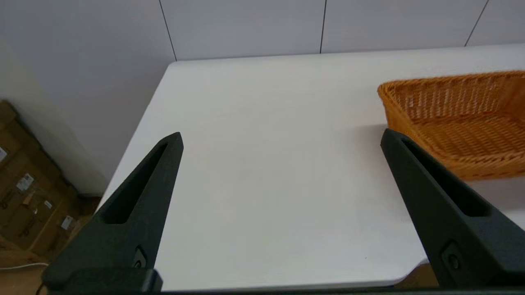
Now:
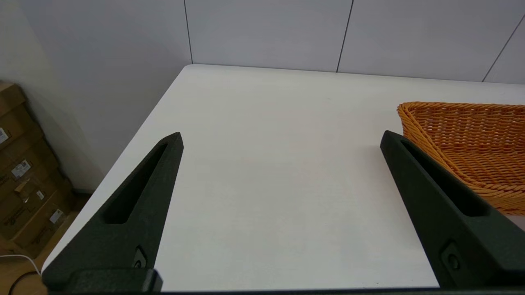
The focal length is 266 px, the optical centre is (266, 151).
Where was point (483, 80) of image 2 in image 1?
[465, 44]
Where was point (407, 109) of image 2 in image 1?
[387, 89]
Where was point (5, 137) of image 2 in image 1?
[4, 153]
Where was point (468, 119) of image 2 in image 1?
[447, 91]
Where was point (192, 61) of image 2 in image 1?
[175, 58]
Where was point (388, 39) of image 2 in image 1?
[367, 15]
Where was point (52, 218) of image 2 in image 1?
[64, 225]
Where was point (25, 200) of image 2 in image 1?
[35, 212]
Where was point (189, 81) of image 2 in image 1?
[175, 80]
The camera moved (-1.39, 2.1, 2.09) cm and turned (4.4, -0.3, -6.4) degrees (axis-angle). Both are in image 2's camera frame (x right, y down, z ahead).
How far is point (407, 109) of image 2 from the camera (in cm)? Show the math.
In image 1: (387, 89)
Lens distortion: small
With the camera's turn undone = (387, 89) rotated by (-4.4, 0.3, 6.4) degrees = (392, 124)
Disparity in x = 392 - 407 = -15 px
Pixels from centre = 392 - 266 = 126 px
Depth = (focal length × move right - pixels from centre × move ahead) / disparity = (266 × (-1.39) - 126 × 2.09) / (-15) = (-369.74 - 263.34) / (-15) = -633.08 / (-15) = 42.2 cm
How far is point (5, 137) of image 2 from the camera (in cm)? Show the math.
In image 1: (4, 153)
Lens distortion: small
With the camera's turn undone = (4, 153) rotated by (-4.4, 0.3, 6.4) degrees = (7, 144)
Disparity in y = 144 - 137 = 7 px, too small to triangulate
Depth by eye ≈ 73.1 cm
